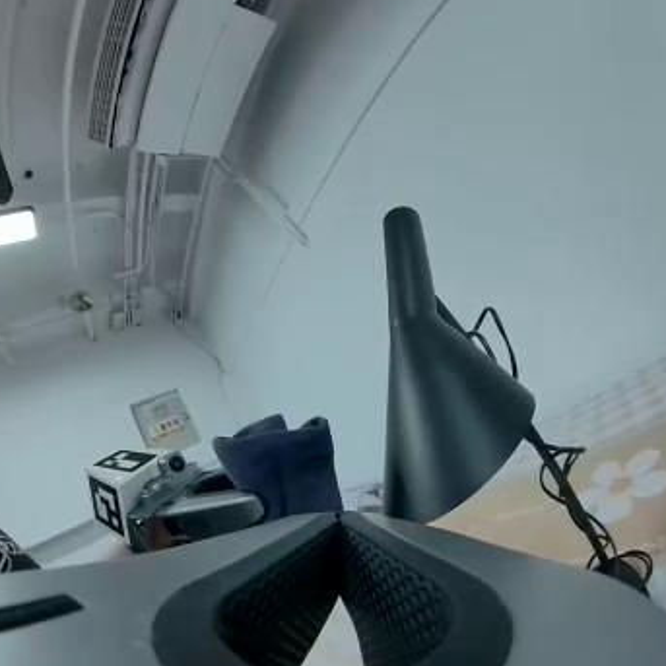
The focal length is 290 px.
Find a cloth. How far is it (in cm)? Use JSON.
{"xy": [270, 461], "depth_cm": 21.4}
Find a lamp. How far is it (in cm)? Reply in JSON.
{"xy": [455, 416], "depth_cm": 18.3}
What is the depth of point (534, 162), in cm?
70.8
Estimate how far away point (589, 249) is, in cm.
68.4
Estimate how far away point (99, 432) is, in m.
2.076
